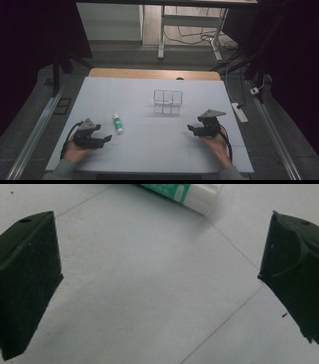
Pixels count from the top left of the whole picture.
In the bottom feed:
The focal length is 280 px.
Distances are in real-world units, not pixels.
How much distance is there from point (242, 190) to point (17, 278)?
5.35 inches

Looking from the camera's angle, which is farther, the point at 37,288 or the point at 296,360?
the point at 296,360

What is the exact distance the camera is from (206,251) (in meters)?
0.144

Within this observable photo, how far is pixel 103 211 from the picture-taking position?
0.145 m

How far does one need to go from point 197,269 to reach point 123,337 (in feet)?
0.159

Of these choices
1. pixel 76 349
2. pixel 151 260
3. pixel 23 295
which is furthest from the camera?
pixel 151 260

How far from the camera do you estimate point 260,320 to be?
13.4cm

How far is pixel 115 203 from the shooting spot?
148 mm

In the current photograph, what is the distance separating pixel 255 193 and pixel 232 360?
0.318ft

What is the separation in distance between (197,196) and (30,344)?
0.101m

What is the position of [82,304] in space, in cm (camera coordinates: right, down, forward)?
(-3.4, 1.3, 12.4)

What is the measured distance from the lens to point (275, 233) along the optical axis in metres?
0.096

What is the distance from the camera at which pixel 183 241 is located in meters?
0.145

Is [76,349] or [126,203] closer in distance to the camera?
[76,349]

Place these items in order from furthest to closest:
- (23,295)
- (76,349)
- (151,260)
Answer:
(151,260), (76,349), (23,295)

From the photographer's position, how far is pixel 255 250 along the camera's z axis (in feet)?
0.489

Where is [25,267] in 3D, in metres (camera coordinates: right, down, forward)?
(-0.038, -0.002, 0.077)

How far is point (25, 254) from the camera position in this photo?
77 millimetres

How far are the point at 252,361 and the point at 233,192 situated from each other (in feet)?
0.306

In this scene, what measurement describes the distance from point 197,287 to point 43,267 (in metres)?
0.074

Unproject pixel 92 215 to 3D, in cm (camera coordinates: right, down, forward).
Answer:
(-3.5, -3.1, 14.3)

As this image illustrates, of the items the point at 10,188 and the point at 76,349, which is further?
the point at 10,188

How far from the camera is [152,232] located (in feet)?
0.473
